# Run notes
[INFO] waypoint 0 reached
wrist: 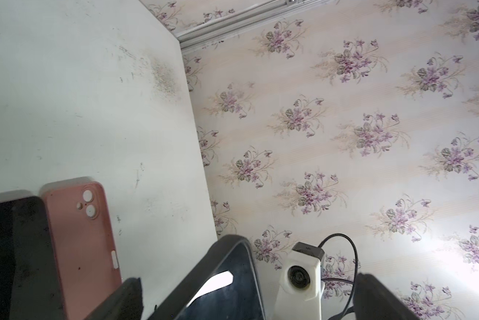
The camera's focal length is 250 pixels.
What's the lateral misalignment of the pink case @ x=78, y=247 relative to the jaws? 7.7 inches left
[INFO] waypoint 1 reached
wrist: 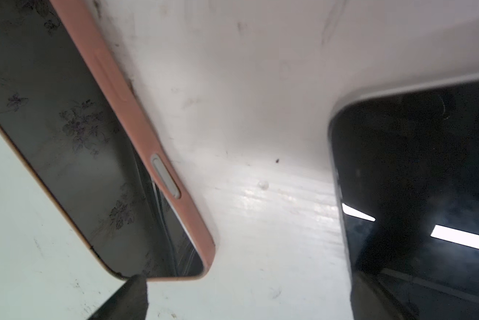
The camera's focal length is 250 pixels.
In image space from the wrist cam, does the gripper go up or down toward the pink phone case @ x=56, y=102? Up
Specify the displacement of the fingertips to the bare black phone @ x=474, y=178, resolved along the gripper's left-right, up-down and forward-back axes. 2.4 inches right, 2.0 inches up and 0.2 inches back
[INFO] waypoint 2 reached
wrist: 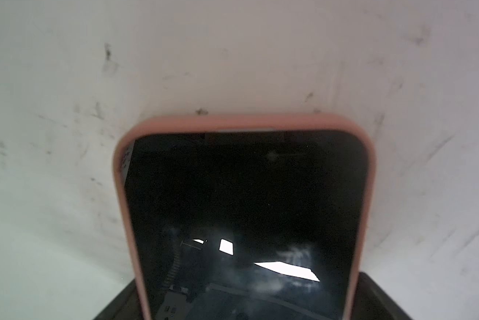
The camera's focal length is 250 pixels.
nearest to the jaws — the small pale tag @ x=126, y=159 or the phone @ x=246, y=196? The phone
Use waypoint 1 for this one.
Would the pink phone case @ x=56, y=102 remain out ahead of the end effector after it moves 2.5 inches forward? No
